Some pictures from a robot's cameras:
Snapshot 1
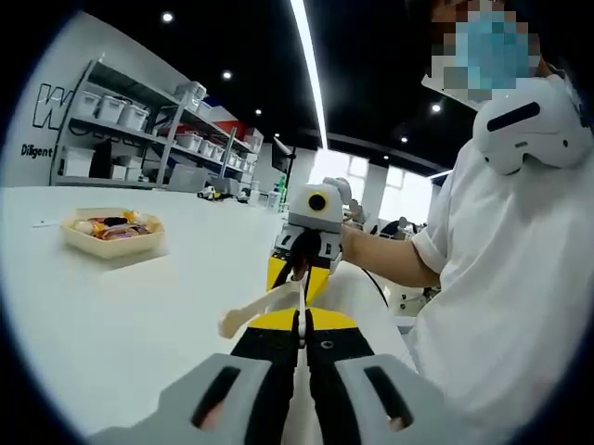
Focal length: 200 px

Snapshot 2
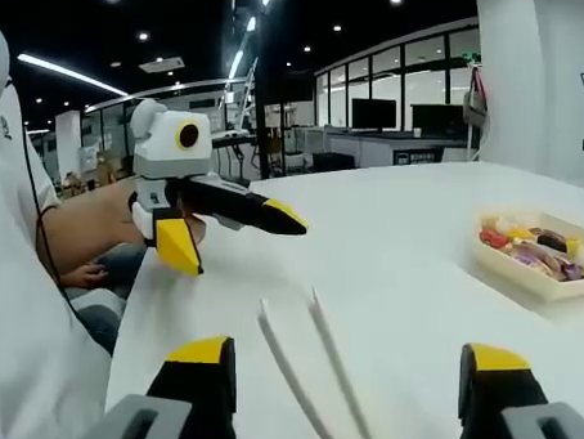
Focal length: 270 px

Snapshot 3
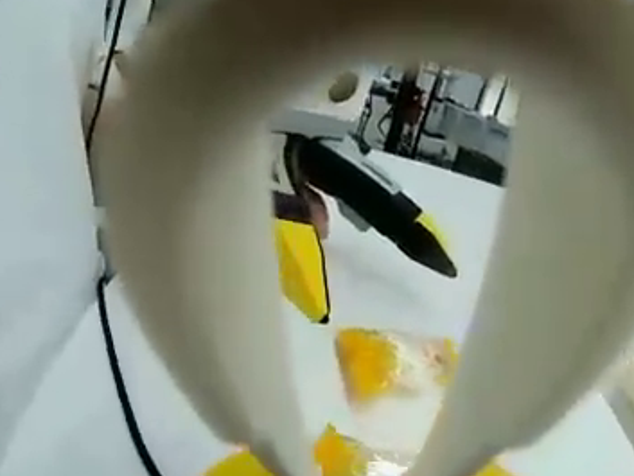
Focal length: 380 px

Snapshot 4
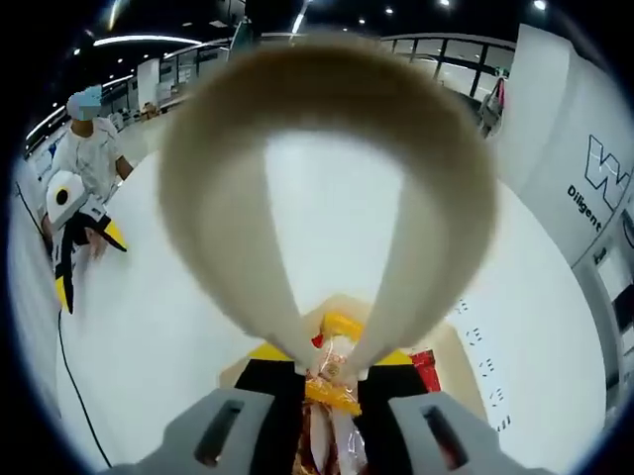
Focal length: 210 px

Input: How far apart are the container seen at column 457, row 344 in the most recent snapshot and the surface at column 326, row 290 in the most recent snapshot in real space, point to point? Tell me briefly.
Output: Close to 0.14 m.
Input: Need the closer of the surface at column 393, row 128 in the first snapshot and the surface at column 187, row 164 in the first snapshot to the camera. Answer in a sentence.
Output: The surface at column 187, row 164 in the first snapshot is the nearer one.
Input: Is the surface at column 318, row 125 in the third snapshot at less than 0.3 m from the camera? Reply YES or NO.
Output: YES
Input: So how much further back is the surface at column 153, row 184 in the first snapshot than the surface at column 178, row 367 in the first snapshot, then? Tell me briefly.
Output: Roughly 1.70 m.
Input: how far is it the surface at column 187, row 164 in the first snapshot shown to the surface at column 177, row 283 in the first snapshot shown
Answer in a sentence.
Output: I get 3.11 m.
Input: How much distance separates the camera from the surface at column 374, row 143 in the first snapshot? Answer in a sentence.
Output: That's 4.29 m.
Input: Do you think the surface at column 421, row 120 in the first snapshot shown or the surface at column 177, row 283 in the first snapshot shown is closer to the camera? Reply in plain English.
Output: the surface at column 177, row 283 in the first snapshot shown
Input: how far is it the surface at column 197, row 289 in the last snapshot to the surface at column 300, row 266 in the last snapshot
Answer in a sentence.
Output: I get 0.11 m.
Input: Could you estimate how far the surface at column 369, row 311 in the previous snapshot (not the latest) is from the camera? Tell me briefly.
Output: Roughly 0.24 m.
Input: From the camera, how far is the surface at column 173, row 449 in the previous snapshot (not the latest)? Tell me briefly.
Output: Estimated at 0.13 m.
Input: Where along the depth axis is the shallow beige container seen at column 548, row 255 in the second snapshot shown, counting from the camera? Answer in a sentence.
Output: The shallow beige container seen at column 548, row 255 in the second snapshot shown sits about 0.19 m away.
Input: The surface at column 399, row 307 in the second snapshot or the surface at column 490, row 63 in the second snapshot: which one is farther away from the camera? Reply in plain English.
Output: The surface at column 490, row 63 in the second snapshot, I'd say.
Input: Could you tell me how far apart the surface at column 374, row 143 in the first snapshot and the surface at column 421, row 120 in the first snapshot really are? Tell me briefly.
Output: About 1.68 m.
